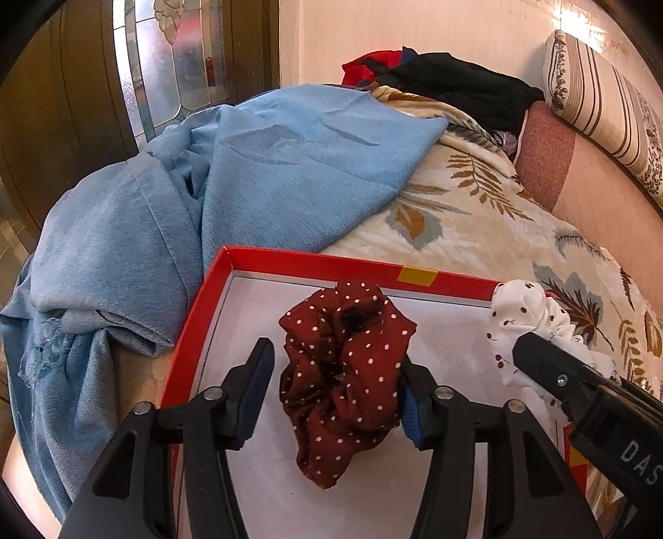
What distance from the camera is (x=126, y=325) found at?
4.33 inches

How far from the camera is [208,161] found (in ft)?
0.742

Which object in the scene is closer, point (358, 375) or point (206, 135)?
point (358, 375)

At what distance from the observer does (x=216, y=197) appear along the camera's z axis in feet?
0.613

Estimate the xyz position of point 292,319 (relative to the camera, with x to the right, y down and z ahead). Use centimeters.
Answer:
(-1.6, 1.8, 10.6)

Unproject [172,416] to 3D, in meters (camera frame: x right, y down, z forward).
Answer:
(-0.054, 0.047, 0.066)

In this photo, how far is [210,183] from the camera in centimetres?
19.3

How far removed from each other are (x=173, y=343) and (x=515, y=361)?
0.182m

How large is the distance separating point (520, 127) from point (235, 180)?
0.573 meters

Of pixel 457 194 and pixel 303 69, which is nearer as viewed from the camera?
pixel 457 194

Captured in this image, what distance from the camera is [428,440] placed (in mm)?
62

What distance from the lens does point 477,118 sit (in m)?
0.393

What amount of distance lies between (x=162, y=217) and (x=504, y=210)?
1.273ft

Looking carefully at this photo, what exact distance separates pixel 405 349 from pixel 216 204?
0.565 feet

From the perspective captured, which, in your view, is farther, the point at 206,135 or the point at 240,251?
the point at 206,135

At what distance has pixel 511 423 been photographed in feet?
0.176

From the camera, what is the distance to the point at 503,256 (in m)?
0.223

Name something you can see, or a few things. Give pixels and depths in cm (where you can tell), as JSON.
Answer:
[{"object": "maroon white-dotted scrunchie", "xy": [344, 365], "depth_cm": 9.8}, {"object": "floral leaf-print blanket", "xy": [476, 214], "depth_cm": 26.2}, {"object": "red shallow box", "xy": [314, 258], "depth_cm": 15.5}, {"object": "rumpled blue cloth", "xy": [248, 166], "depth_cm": 23.2}, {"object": "striped pillow", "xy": [601, 104]}]
